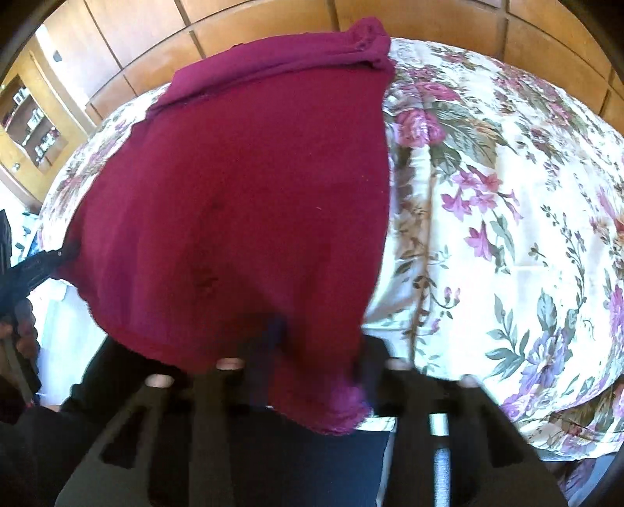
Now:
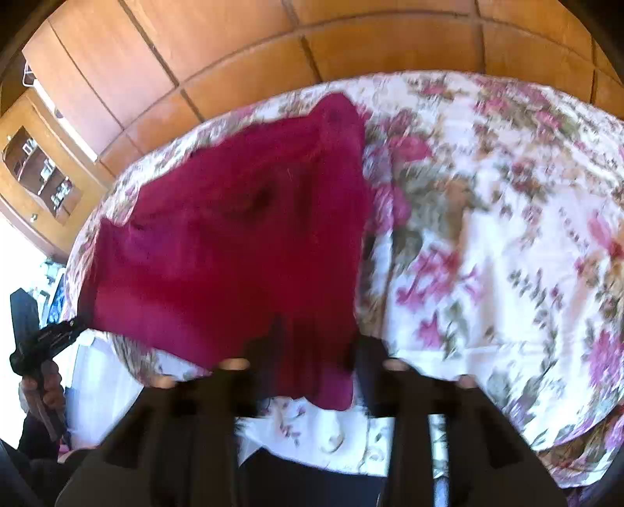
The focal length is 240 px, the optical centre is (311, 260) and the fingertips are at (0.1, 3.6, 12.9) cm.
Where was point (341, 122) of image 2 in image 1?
[378, 36]
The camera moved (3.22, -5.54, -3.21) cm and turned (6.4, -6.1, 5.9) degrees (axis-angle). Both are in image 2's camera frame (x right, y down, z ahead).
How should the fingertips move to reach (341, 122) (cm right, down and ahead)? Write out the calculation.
In image 1: (378, 36)
Lens distortion: too large to triangulate
Depth ≈ 20.6 cm
Right of the camera ≈ 2.9 cm
Down from the camera ≈ -13.5 cm
From the fingertips = (right, down, depth) − fingertips = (2.9, -13.5, 20.6) − (0.1, 3.6, 12.9) = (2.8, -17.1, 7.7) cm
Between the fingers? no
